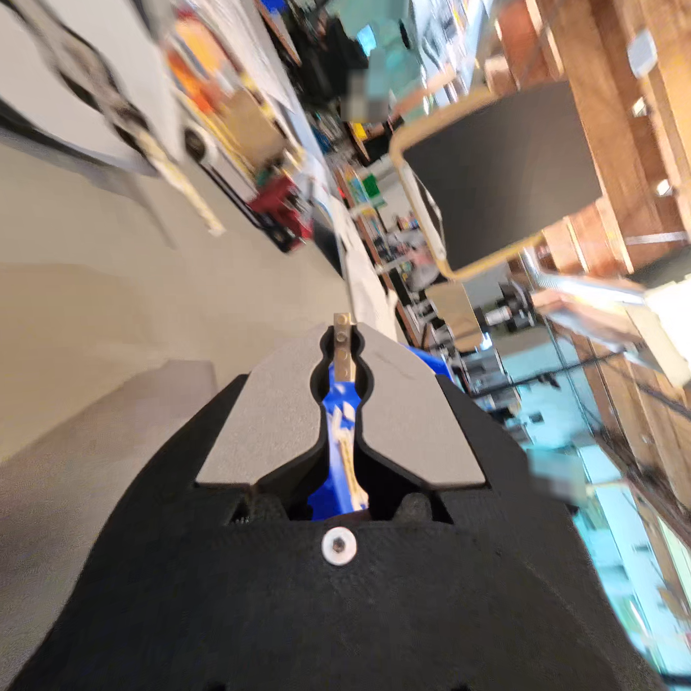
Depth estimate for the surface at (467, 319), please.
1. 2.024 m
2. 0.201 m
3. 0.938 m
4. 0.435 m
1. 2.024 m
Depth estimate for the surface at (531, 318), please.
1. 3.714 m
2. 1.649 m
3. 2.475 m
2. 1.649 m
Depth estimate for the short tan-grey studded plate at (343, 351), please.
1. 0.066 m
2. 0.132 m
2. 0.132 m
